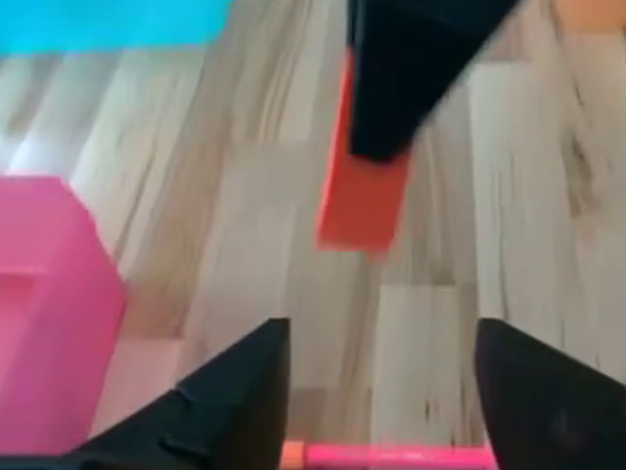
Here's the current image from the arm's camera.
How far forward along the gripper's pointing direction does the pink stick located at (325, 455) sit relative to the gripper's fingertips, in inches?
3.2 in or so.
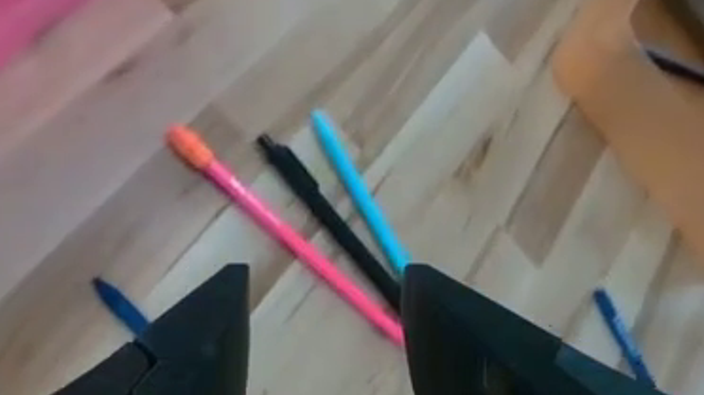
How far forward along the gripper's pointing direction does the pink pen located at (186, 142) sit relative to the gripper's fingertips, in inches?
7.6 in or so.
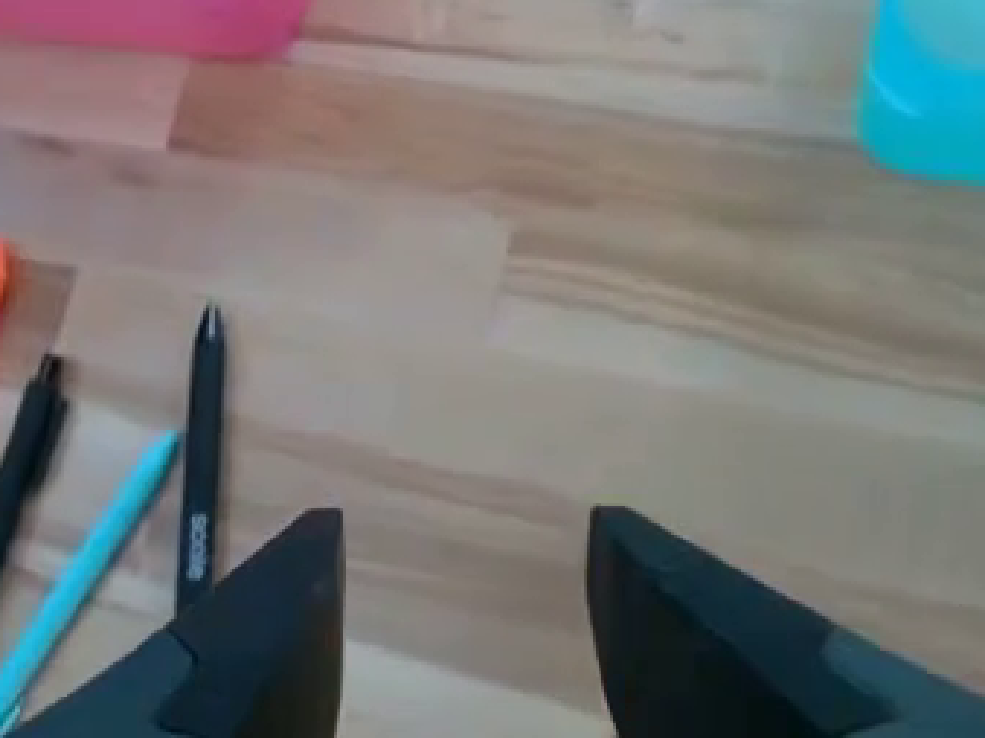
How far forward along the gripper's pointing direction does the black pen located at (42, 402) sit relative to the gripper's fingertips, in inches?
7.2 in or so.
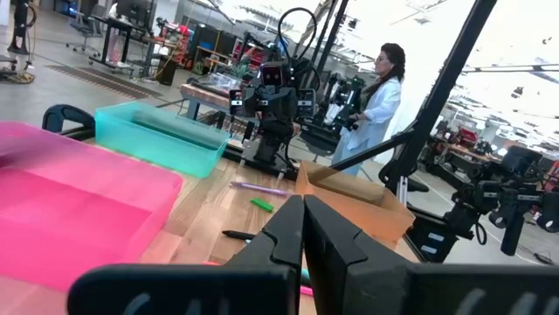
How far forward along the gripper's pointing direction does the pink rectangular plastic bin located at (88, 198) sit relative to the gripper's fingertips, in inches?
10.3 in or so.
